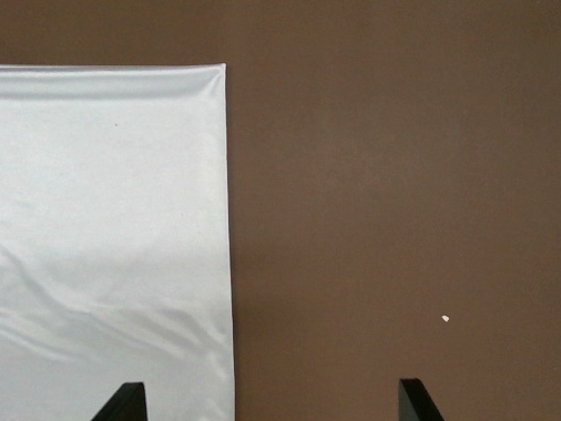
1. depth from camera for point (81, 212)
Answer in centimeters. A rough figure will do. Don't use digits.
sixty centimetres
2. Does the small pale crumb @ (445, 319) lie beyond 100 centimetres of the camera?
no
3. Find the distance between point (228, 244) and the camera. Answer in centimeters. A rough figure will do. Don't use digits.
sixty centimetres
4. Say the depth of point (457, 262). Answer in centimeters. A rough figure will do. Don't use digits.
fifty-nine centimetres
